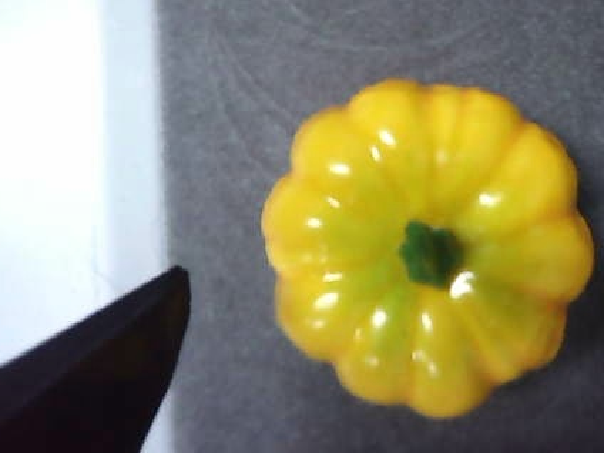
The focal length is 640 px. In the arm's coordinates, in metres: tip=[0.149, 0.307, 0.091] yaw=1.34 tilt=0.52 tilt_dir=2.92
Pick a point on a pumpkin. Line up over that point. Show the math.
Pumpkin: pixel (429, 248)
Where the gripper would land: (402, 279)
Offset right in the picture ≈ 0.005 m
Offset up in the picture ≈ 0.007 m
Picture right, in the arm's axes = (cos(yaw), sin(yaw)) = (cos(1.34), sin(1.34)) = (0.229, 0.973)
Picture up, in the arm's axes = (-sin(yaw), cos(yaw)) = (-0.973, 0.229)
Move = offset right * picture right + offset up * picture up = 0.005 * (0.229, 0.973) + 0.007 * (-0.973, 0.229) = (-0.006, 0.006) m
New position = tip + move = (0.149, 0.307) + (-0.006, 0.006) = (0.143, 0.313) m
Length of the move = sqrt((-0.006)^2 + 0.006^2) = 0.008 m
Already lined up (within 0.02 m)? 0.008 < 0.02, so yes
